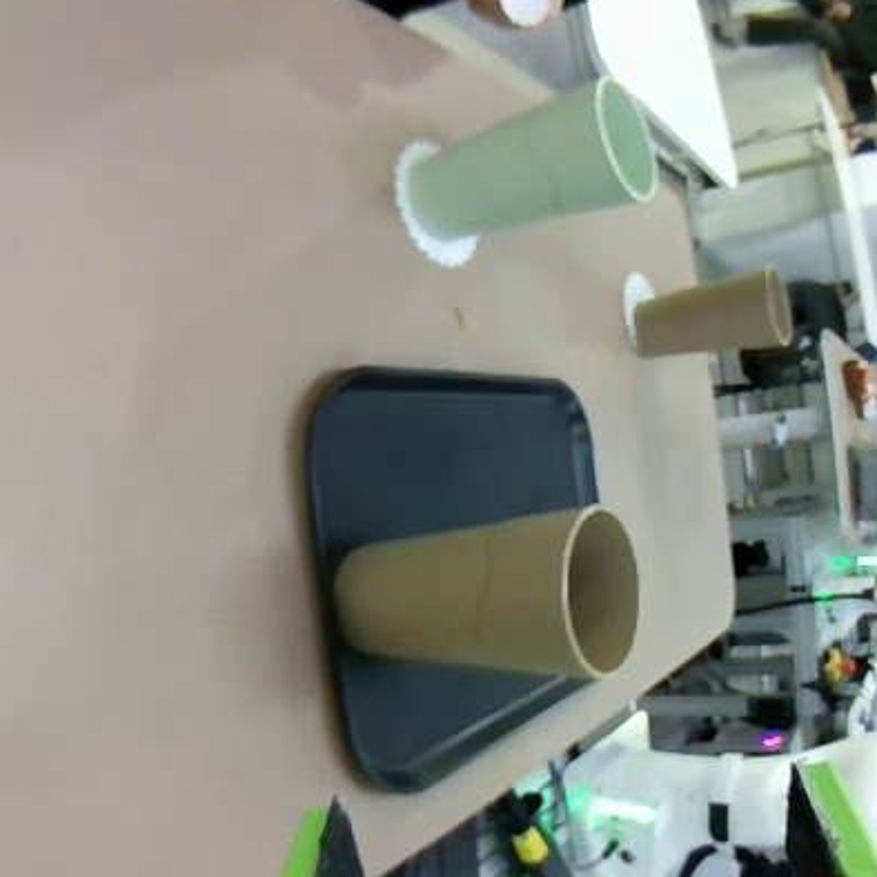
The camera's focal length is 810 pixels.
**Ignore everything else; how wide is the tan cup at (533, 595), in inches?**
About 2.8 inches

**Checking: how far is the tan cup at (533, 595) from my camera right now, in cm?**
About 36.5 centimetres

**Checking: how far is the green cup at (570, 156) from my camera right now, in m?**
About 0.472 metres

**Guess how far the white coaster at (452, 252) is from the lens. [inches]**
About 23.0 inches

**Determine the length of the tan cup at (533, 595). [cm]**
About 16.7 centimetres

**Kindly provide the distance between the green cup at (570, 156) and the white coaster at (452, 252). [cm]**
About 14.3 centimetres

